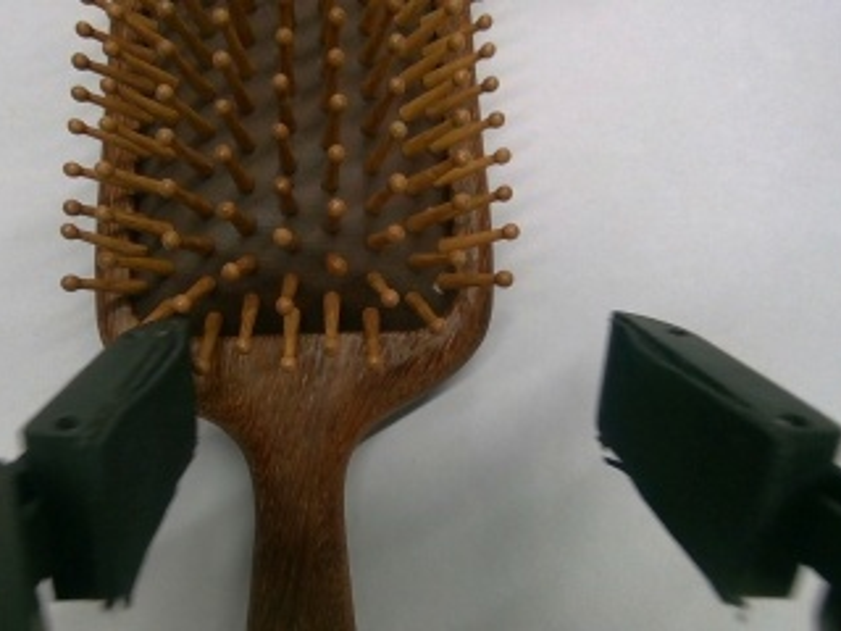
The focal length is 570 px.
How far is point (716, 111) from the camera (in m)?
0.14
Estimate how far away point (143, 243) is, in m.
0.10
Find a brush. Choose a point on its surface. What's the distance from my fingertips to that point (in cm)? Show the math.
Where the fingertips would meet: at (388, 353), depth ≈ 11.4 cm
Brush: at (290, 209), depth ≈ 9.7 cm
Forward = object depth - fingertip depth = 9.7 - 11.4 = -1.7 cm
Right of the fingertips ≈ -1.8 cm
Down from the fingertips ≈ -2.6 cm
Distance = sqrt(forward^2 + right^2 + down^2) = sqrt((-1.7)^2 + (-1.8)^2 + (-2.6)^2) = 3.6 cm
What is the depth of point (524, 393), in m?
0.13
